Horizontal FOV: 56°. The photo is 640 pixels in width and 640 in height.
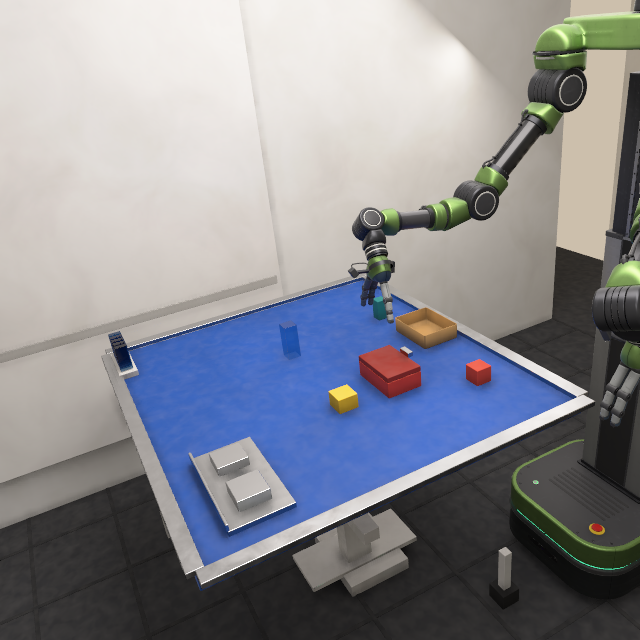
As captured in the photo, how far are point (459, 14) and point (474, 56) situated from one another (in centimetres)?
21.1

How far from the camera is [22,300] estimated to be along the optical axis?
2.35 m

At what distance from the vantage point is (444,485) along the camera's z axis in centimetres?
260.5

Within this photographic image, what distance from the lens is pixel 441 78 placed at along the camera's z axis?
9.501 feet

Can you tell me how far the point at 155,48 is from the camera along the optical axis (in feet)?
7.40

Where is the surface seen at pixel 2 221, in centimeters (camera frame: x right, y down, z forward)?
(-116.8, -36.2, 222.3)

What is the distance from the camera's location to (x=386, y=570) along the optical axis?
2.18m

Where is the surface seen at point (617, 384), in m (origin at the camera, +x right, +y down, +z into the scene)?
(0.523, 0.113, 1.062)

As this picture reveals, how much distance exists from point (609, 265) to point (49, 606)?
91.15 inches

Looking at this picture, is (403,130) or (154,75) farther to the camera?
(403,130)

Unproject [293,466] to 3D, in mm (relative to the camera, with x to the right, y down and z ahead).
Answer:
(-64, 355, 1463)

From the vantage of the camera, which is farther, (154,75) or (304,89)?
(304,89)

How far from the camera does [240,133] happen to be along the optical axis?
2.51 metres

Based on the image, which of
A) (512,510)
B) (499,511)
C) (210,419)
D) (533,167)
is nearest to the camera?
(210,419)

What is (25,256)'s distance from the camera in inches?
90.51

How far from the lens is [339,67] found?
264.7cm

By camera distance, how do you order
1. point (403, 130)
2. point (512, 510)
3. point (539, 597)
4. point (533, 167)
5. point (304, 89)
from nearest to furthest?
point (539, 597)
point (512, 510)
point (304, 89)
point (403, 130)
point (533, 167)

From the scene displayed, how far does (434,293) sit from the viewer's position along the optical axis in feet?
10.96

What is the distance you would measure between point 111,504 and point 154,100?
5.749 feet

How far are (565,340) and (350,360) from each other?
7.152ft

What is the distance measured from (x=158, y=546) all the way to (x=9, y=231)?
4.488 feet

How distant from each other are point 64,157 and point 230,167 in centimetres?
64.6
